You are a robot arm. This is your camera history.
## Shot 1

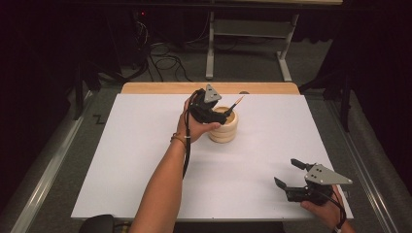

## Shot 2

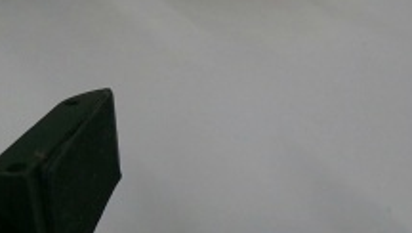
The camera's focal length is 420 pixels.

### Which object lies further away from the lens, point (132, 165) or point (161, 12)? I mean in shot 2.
point (161, 12)

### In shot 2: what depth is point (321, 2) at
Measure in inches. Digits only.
10.9

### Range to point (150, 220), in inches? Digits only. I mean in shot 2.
6.3

